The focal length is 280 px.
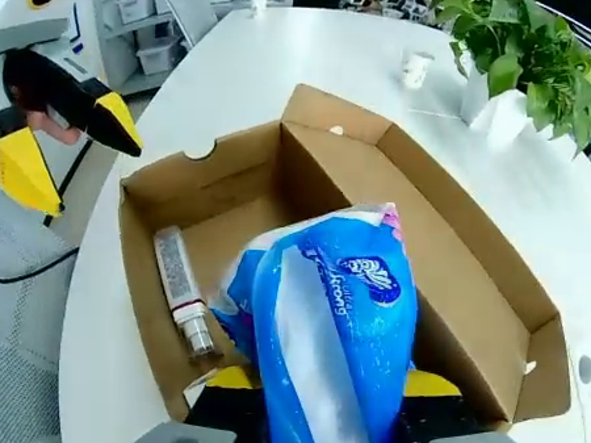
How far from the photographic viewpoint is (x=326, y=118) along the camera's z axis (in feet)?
0.88

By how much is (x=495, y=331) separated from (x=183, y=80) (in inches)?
25.26

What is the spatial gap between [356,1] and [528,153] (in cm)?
478.7

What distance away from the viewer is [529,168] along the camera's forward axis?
0.39 metres

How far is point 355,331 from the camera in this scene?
72mm

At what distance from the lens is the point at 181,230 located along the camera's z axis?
0.27 m

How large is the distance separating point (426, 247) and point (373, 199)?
0.06 meters

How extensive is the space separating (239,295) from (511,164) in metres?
0.51

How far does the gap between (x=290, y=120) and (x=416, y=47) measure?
84.2cm

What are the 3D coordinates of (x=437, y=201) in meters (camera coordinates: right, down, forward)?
(0.154, -0.023, 0.273)

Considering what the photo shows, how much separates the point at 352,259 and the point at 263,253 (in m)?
0.03

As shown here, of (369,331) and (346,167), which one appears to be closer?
(369,331)

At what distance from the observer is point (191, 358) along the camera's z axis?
0.19 meters

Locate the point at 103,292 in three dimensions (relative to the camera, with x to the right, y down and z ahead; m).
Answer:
(-0.198, 0.067, 0.226)

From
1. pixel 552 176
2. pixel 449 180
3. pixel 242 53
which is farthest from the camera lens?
pixel 242 53

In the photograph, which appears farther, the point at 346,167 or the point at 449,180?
the point at 449,180

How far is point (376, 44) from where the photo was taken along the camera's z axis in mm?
721

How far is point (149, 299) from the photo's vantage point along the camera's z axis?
168 millimetres

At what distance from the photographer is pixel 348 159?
0.24 meters

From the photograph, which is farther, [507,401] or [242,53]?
[242,53]

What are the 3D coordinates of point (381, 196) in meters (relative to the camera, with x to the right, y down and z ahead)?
(0.070, -0.021, 0.219)

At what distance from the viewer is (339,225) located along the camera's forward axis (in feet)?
0.31

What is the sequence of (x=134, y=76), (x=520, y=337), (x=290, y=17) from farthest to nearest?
(x=134, y=76), (x=290, y=17), (x=520, y=337)
